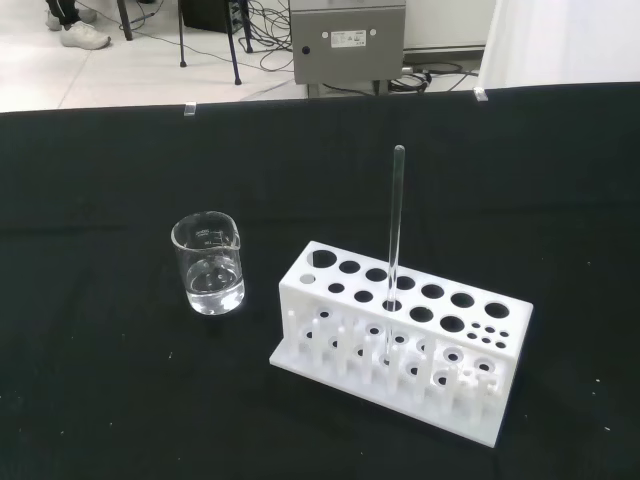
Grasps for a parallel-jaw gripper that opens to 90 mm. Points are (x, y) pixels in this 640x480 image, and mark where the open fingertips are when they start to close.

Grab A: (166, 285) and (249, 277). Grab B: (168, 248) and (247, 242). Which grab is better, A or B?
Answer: B

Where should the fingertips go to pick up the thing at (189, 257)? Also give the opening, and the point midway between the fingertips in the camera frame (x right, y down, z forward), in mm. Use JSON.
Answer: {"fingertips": [[166, 257], [248, 242]], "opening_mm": 88, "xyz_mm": [-124, 10, 656]}

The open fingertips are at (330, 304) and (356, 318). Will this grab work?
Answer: No

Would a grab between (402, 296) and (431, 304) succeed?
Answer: No

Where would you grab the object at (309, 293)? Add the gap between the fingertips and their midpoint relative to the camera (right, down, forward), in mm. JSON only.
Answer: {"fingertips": [[375, 167], [427, 186]], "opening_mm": 47, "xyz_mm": [63, -52, 492]}

